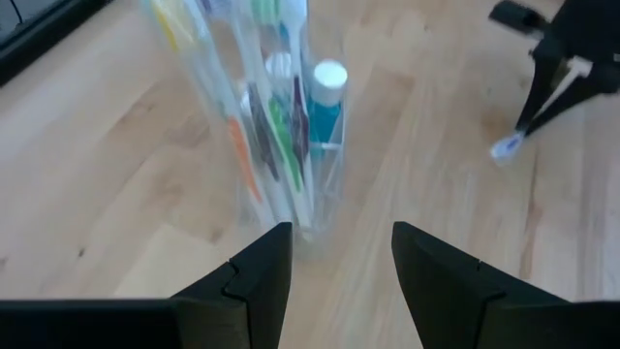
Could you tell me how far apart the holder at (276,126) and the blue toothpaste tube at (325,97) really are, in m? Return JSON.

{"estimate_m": 0.056}

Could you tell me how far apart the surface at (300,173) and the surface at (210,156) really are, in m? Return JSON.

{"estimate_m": 0.119}

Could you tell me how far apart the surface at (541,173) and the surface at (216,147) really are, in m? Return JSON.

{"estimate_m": 0.313}

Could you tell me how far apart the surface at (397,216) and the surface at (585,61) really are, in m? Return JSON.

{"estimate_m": 0.205}

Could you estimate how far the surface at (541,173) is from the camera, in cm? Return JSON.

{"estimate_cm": 30.5}

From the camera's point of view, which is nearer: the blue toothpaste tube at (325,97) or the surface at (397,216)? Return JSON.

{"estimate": "blue toothpaste tube at (325,97)"}

